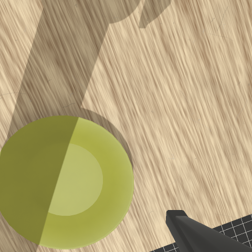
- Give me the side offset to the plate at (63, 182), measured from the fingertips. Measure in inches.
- left by 1 inch
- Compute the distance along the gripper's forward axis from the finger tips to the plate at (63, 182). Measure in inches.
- 10 inches
